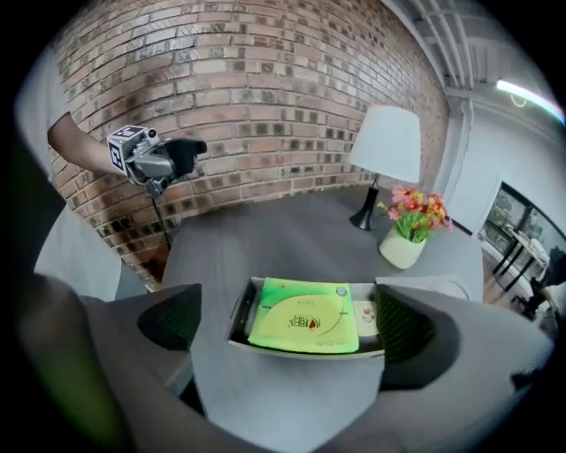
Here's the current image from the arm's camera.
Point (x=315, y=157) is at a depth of 0.59 m.
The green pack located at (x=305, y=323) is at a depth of 0.14 m.
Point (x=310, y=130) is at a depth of 0.51 m.
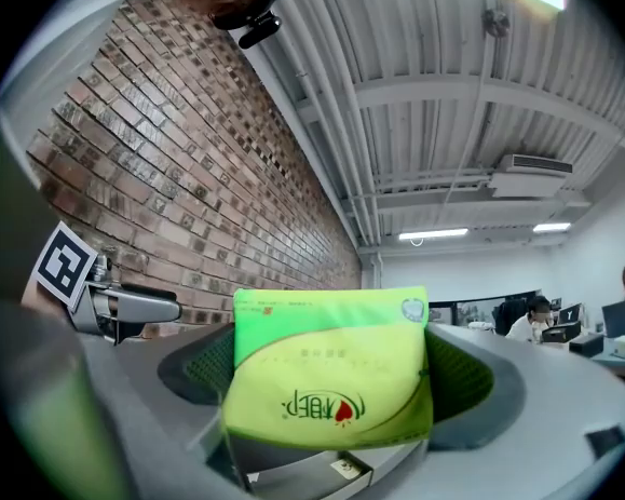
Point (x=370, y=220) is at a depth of 2.66 m.
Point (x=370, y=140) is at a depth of 1.63 m.
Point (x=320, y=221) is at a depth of 1.61 m.
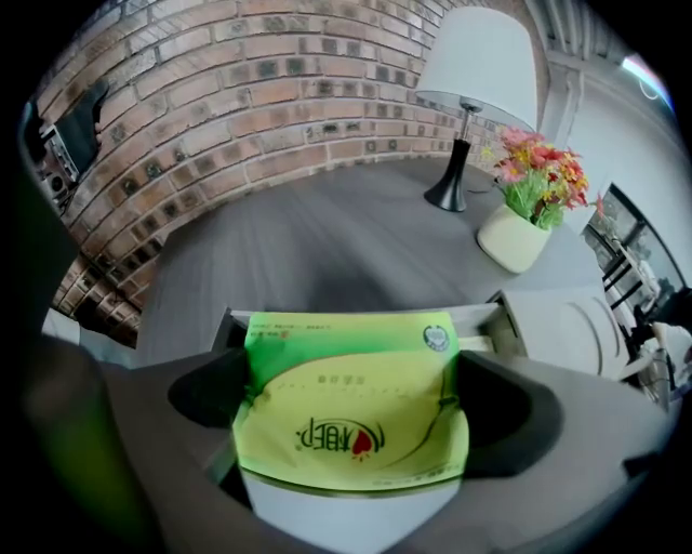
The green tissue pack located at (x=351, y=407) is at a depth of 0.08 m.
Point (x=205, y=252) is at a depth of 0.24 m.
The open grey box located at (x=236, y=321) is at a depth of 0.12 m.
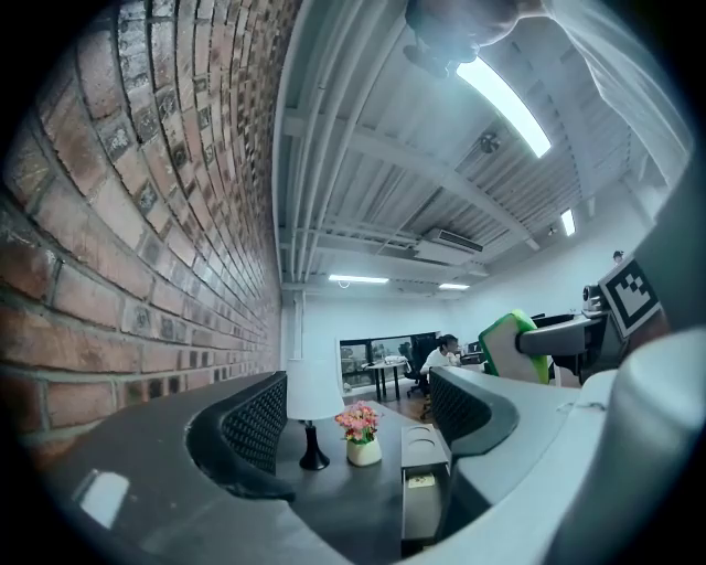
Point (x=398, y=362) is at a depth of 3.26 m.
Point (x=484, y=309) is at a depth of 3.92 m.
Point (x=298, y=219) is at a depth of 1.93 m.
